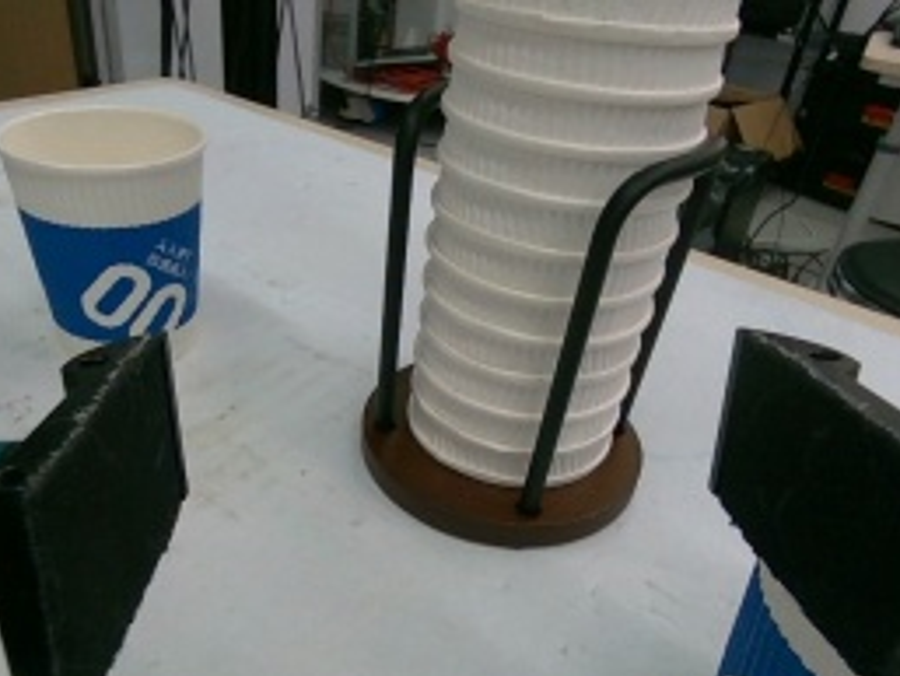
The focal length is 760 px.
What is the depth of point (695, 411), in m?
0.33
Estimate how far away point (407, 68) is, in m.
2.88
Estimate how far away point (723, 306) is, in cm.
42.2
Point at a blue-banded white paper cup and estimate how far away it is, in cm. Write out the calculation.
Location: (138, 281)
Endpoints: (26, 224), (197, 224)
Size in the image = 197 − 26 = 171 px
True size ≈ 6.2 cm
Depth = focal length × true size ÷ size in the image = 760 × 6.2 ÷ 171 = 27.6 cm
